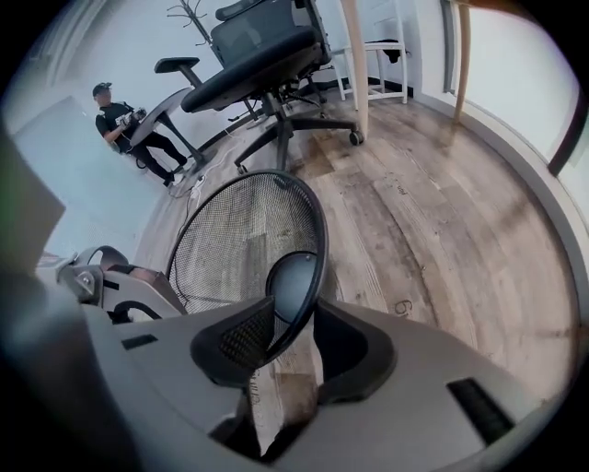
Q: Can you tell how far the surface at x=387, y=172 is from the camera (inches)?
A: Approximately 16.6in
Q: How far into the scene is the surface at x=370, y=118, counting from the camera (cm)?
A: Approximately 64.6cm
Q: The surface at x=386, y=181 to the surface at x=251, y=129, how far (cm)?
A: Approximately 150.0cm
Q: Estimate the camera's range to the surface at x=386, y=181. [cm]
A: Approximately 41.0cm
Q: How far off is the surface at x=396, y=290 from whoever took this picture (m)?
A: Approximately 0.265m
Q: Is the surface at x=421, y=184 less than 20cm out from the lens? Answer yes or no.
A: No
